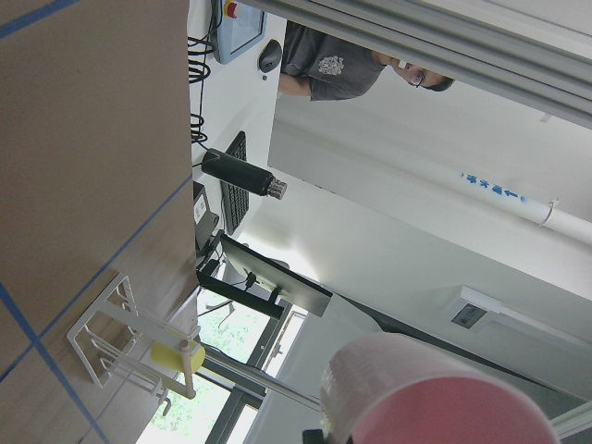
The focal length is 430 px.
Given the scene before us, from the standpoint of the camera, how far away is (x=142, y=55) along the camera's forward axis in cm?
55.8

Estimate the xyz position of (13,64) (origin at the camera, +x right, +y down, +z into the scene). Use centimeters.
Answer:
(-25.8, -14.6, 38.9)

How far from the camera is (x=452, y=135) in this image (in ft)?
8.844

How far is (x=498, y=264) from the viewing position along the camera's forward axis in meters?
2.337

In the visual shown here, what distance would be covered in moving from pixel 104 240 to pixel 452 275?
2254mm

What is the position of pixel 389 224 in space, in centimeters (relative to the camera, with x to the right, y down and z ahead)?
(53.0, -0.1, 244.2)

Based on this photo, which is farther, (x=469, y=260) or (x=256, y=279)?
(x=469, y=260)

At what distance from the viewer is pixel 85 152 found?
1.741 feet

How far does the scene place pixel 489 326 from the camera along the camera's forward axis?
2.692 metres

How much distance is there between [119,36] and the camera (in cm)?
50.4

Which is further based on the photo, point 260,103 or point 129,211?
point 260,103

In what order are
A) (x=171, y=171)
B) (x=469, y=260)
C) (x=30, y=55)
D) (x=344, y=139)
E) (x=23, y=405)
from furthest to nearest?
1. (x=344, y=139)
2. (x=469, y=260)
3. (x=171, y=171)
4. (x=23, y=405)
5. (x=30, y=55)

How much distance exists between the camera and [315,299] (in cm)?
114.0

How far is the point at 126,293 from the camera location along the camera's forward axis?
0.785 meters

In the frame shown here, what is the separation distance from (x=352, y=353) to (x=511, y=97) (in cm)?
40.1

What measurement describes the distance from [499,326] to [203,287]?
2.095 meters

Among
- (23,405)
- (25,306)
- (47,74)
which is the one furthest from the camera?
(23,405)

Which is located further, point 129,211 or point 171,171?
point 171,171

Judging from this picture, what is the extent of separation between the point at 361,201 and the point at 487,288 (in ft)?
2.952

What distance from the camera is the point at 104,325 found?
2.495ft

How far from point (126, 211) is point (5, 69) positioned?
31.4cm

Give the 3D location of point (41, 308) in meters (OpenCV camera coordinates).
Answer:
(-0.340, 0.112, 0.572)

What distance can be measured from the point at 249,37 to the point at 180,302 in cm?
67.5
